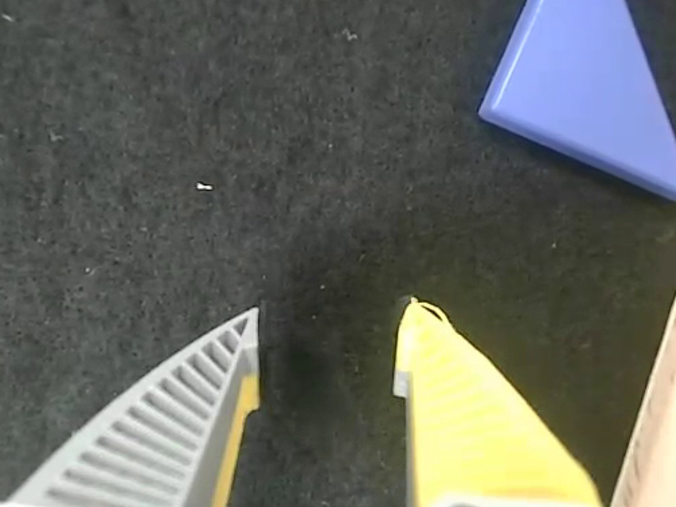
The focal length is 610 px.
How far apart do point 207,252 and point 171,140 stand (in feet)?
0.084

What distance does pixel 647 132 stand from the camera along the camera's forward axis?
13.3cm

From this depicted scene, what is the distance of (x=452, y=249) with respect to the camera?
5.40 inches

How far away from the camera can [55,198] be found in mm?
130

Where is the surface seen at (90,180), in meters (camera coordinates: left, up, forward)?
(0.054, 0.016, 0.130)

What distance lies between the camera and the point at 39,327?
132 millimetres

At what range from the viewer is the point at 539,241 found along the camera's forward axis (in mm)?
138

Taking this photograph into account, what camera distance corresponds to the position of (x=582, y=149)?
5.21 inches

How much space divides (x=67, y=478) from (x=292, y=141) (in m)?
0.079

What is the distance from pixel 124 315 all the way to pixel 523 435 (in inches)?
3.37

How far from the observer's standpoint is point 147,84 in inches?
5.08

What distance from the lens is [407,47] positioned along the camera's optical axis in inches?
5.21

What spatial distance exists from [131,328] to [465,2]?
0.102 m

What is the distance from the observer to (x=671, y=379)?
13.7 cm

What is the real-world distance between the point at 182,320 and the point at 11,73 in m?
0.065

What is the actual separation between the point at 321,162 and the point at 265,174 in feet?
0.042

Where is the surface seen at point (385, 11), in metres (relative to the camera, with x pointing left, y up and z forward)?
(-0.010, 0.052, 0.131)

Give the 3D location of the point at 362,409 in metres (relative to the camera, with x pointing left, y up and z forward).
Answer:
(-0.005, -0.035, 0.139)
